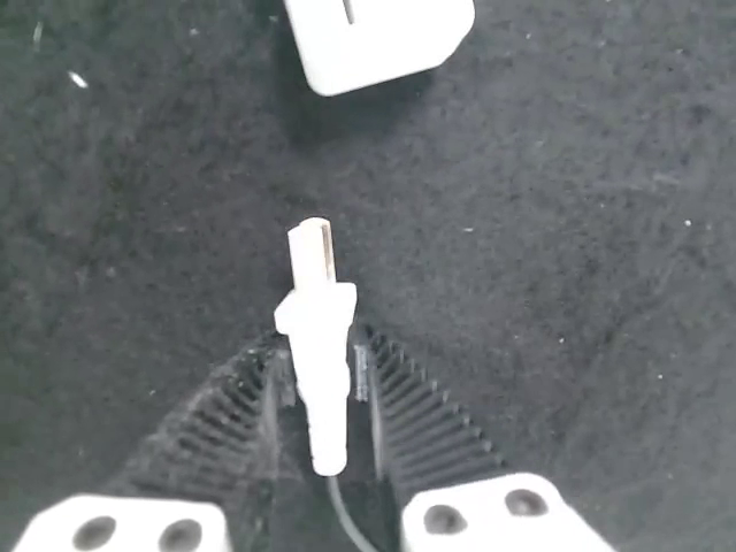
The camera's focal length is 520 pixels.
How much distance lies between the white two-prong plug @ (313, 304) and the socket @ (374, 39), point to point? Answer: 5.3 cm
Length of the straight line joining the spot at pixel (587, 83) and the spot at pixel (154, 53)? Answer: 9.1 cm
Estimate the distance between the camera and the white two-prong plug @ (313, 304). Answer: 11.0 cm
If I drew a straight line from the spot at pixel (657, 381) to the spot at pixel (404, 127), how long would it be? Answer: 9.1 cm
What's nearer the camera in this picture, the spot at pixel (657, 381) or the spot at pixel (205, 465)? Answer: the spot at pixel (205, 465)
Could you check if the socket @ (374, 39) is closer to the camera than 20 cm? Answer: yes
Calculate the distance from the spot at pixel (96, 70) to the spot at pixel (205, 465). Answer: 7.8 cm
